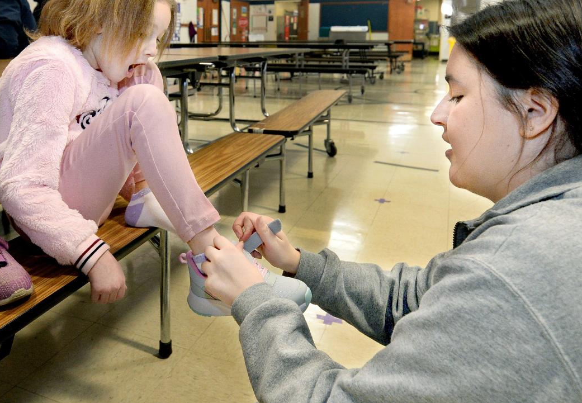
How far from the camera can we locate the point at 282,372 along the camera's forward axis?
570mm

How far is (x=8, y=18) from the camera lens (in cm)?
212

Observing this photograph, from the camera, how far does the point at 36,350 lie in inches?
55.7

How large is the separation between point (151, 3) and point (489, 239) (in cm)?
101

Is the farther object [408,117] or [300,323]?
[408,117]

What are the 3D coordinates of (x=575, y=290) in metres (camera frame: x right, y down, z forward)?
(0.24, 0.08, 0.41)

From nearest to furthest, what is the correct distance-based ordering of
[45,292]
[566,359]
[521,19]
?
[566,359], [521,19], [45,292]

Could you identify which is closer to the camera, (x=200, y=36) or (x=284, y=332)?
(x=284, y=332)

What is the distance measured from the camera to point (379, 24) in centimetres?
1465

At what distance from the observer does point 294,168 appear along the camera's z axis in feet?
11.2

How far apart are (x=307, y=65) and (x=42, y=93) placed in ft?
24.3

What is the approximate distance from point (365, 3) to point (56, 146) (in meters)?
15.0

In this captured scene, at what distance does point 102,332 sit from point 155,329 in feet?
0.49

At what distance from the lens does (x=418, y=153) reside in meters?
3.90

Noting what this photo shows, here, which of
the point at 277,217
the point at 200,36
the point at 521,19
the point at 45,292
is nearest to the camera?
the point at 521,19

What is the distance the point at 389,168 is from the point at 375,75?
790 centimetres

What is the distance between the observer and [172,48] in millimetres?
4284

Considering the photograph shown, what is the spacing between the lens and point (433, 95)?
7.52 meters

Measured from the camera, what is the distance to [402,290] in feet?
2.83

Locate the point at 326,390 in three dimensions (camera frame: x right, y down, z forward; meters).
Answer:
(0.04, 0.21, 0.54)

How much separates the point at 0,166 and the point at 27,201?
17cm

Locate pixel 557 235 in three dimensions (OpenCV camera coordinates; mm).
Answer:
(237, 30, 435)

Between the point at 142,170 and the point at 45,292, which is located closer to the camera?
the point at 45,292
